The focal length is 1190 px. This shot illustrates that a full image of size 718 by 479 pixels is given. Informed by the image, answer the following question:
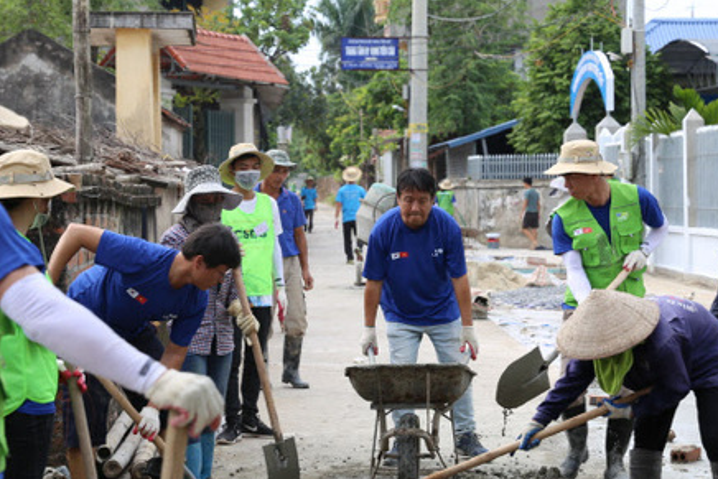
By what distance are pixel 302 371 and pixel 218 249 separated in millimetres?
6139

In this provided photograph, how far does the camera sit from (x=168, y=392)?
263cm

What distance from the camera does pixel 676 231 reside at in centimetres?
2059

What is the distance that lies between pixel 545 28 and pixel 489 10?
19.2 feet

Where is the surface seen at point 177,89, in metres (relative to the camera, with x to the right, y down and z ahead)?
(-3.89, -3.21, 25.81)

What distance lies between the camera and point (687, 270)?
19897mm

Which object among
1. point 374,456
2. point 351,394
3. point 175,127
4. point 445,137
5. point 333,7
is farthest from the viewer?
point 333,7

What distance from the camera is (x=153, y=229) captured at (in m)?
11.5

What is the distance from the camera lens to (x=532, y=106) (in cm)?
3331

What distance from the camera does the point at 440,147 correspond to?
133 feet

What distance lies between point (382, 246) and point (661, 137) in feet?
49.8

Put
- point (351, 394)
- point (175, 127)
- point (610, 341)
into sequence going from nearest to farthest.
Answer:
point (610, 341) < point (351, 394) < point (175, 127)

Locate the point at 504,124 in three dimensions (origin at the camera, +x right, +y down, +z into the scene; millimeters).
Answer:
(4590, -3630, 37392)

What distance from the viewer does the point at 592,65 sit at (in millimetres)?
23384

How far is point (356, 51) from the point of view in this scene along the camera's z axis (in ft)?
76.1

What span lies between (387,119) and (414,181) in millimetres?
30698

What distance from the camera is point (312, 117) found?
6169 cm

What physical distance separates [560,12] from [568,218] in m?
27.4

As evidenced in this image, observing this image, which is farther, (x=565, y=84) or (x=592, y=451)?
(x=565, y=84)

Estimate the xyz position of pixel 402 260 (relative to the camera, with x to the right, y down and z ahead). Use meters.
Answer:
(0.27, 0.13, 7.44)

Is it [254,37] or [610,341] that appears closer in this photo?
[610,341]

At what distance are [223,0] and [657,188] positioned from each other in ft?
68.5
